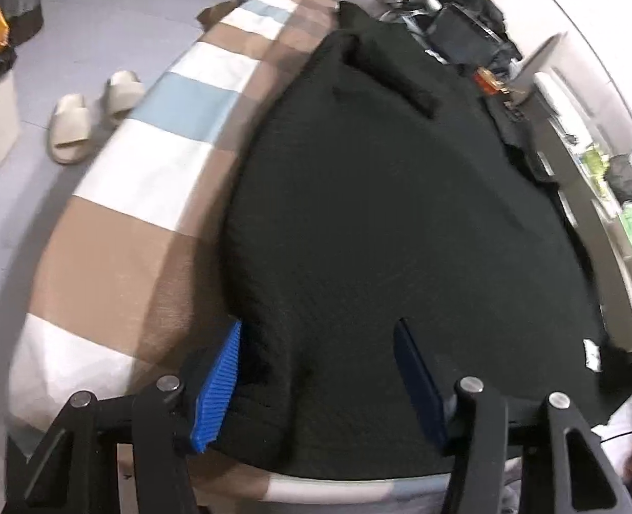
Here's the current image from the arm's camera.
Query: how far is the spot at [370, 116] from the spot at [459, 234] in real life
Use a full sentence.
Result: Between the spot at [459, 234] and the spot at [370, 116], the distance is 5.4 inches.
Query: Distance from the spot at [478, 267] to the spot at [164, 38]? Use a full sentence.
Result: The distance of the spot at [164, 38] from the spot at [478, 267] is about 56.2 inches.
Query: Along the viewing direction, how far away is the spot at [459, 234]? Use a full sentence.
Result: The camera is separated from the spot at [459, 234] by 10.1 inches.
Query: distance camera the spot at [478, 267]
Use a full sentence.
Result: The estimated depth of the spot at [478, 267] from the camera is 9.8 inches.
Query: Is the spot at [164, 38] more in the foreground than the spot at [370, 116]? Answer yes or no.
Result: no
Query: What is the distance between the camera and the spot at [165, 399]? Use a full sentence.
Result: The depth of the spot at [165, 399] is 2.7 inches.
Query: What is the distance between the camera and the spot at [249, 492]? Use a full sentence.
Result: The spot at [249, 492] lies at roughly 4.5 inches from the camera.
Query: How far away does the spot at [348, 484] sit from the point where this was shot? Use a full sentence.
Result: The spot at [348, 484] lies at roughly 5.1 inches from the camera.
